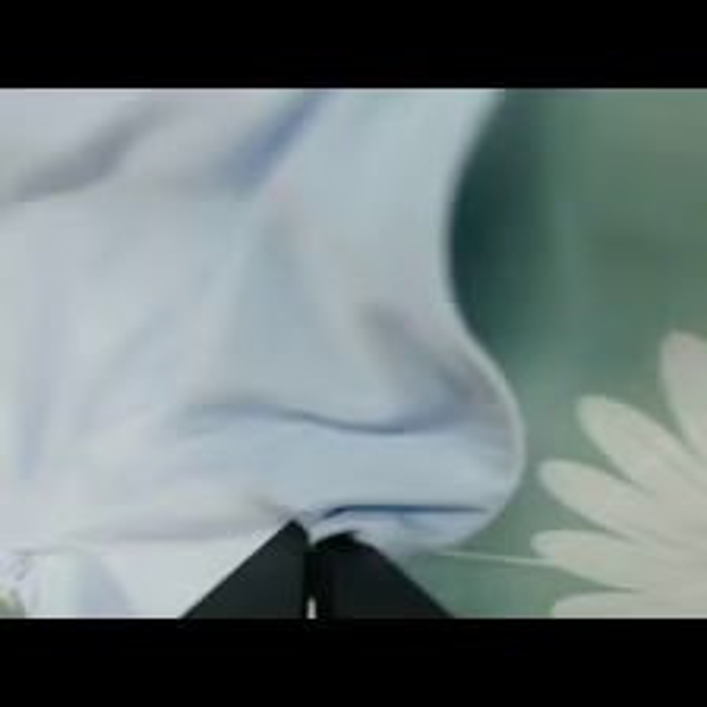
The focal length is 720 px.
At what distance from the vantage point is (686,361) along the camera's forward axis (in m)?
0.144

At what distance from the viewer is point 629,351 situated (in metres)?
0.150

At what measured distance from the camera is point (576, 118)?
0.436ft

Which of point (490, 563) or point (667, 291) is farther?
point (490, 563)

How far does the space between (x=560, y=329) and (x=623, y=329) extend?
0.042 feet

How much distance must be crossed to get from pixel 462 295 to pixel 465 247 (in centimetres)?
1.1

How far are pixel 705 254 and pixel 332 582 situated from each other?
9.9 centimetres

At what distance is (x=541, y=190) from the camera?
143 mm

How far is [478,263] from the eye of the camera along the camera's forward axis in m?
0.157

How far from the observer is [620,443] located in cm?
16.0

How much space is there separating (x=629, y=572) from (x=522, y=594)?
0.030 m

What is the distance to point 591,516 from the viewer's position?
0.172 meters

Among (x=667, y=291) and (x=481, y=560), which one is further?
(x=481, y=560)

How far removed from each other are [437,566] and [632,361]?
3.23 inches

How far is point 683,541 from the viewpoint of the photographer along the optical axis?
16.4cm

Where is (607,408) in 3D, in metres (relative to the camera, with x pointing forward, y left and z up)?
(0.158, -0.066, -0.003)

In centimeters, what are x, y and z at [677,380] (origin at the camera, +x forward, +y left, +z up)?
(14.7, -7.5, 0.3)

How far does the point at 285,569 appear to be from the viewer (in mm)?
154

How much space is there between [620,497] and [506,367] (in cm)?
3.9

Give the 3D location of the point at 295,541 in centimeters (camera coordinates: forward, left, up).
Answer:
(17.2, 0.3, -3.5)
